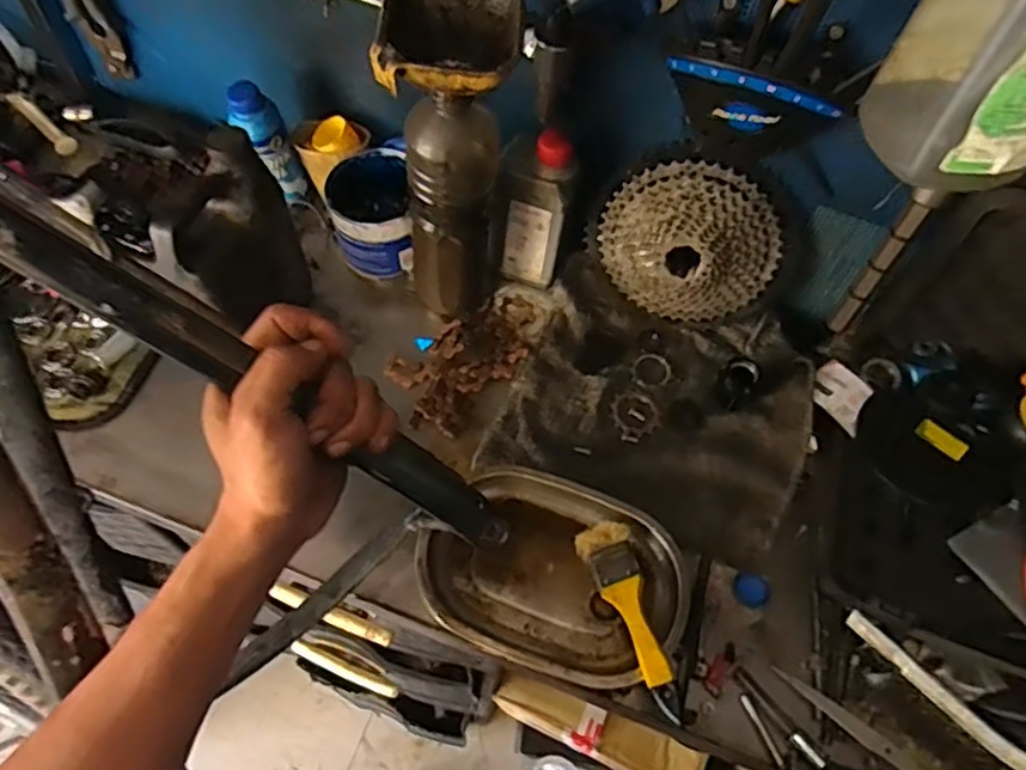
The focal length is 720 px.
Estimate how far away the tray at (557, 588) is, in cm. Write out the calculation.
Edges: (418, 530), (684, 628)
Real size ~ 23.7 cm
Size in the image = sqrt((684 - 418)**2 + (628 - 530)**2) = 283 px
Depth = focal length * real size / size in the image = 720 * 23.7 / 283 = 60.3 cm
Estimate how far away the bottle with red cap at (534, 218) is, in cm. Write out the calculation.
Edges: (546, 128), (532, 286)
Real size ~ 15.4 cm
Size in the image = sqrt((546 - 532)**2 + (286 - 128)**2) = 159 px
Depth = focal length * real size / size in the image = 720 * 15.4 / 159 = 69.7 cm
